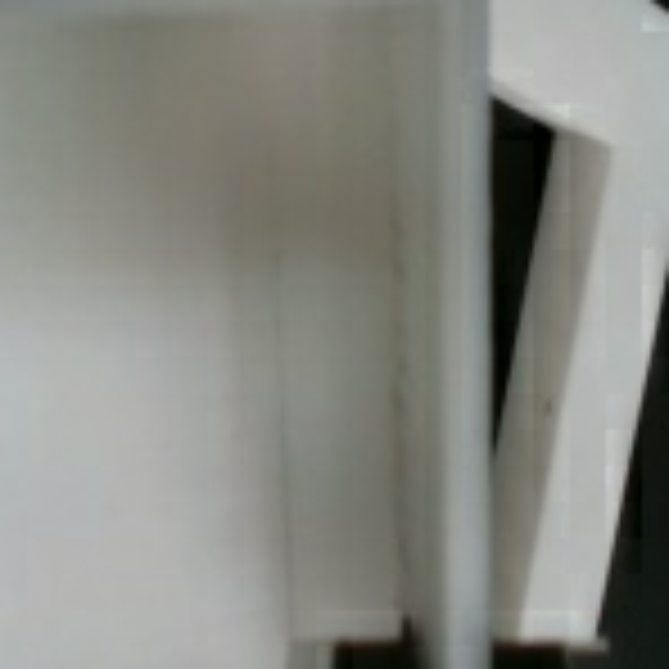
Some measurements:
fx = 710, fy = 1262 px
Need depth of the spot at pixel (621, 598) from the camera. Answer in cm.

20.9 centimeters

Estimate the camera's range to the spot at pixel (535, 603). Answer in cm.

17.1 centimeters

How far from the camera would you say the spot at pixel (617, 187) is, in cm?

16.2 centimeters

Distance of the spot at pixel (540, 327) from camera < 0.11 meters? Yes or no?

no

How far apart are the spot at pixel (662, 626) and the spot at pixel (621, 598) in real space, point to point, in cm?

1.6 centimeters

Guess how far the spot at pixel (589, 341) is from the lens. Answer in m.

0.166 meters

